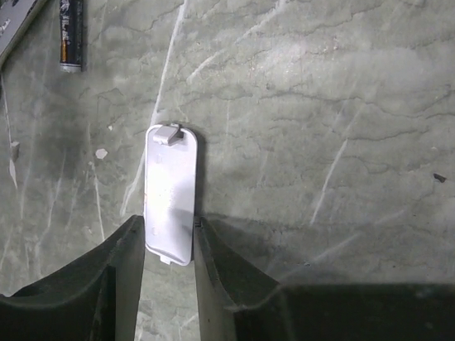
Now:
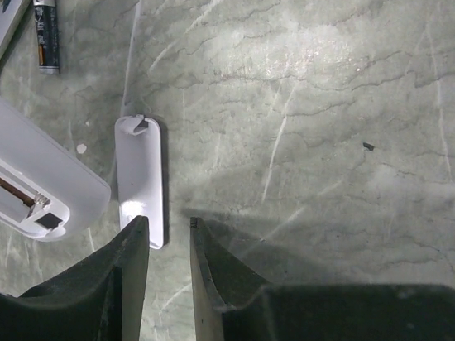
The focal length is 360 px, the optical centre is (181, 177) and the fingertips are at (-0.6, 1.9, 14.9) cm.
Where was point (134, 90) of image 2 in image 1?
[169, 97]
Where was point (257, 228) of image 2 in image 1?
[302, 251]
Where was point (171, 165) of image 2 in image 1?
[207, 179]
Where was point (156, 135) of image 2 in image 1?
[192, 146]
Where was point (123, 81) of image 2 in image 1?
[157, 86]
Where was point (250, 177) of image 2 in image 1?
[298, 199]
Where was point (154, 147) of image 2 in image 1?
[188, 159]
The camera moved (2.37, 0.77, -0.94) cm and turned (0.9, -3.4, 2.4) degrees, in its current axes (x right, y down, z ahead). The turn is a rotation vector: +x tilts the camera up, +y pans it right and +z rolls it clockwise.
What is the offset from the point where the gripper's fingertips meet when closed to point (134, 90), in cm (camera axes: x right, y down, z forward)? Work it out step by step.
Match in image 1: (169, 97)
Lens distortion: small
Corrected for the turn = (169, 97) rotated by (-0.9, 3.4, -2.4) degrees = (187, 103)
Parallax in x = 187 − 134 = 53 px
Pixels from centre = 187 − 181 = 6 px
Depth = (focal length × move right − pixels from centre × move ahead) / parallax = (360 × 2.37 − 6 × (-0.94)) / 53 = (853.2 − (-5.64)) / 53 = 858.84 / 53 = 16.2 cm
Right of the camera = (x − centre x) × depth / focal length = (134 − 181) × 16.2 / 360 = -2.1 cm
Down from the camera = (y − centre y) × depth / focal length = (90 − 177) × 16.2 / 360 = -3.9 cm
From the fingertips = (right, down, depth) − fingertips = (-2.1, -3.9, 16.2) − (-0.6, 1.9, 14.9) = (-1.5, -5.8, 1.3) cm
Between the fingers? no
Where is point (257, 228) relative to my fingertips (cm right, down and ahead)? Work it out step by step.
Match in image 1: (302, 251)
Lens distortion: small
Corrected for the turn = (302, 251) rotated by (-0.9, 3.4, -2.4) degrees = (330, 253)
Parallax in x = 330 − 257 = 73 px
Pixels from centre = 330 − 181 = 149 px
Depth = (focal length × move right − pixels from centre × move ahead) / parallax = (360 × 2.37 − 149 × (-0.94)) / 73 = (853.2 − (-140.06)) / 73 = 993.26 / 73 = 13.6 cm
Right of the camera = (x − centre x) × depth / focal length = (257 − 181) × 13.6 / 360 = 2.9 cm
Down from the camera = (y − centre y) × depth / focal length = (228 − 177) × 13.6 / 360 = 1.9 cm
From the fingertips = (right, down, depth) − fingertips = (2.9, 1.9, 13.6) − (-0.6, 1.9, 14.9) = (3.5, 0.0, -1.3) cm
Between the fingers? maybe
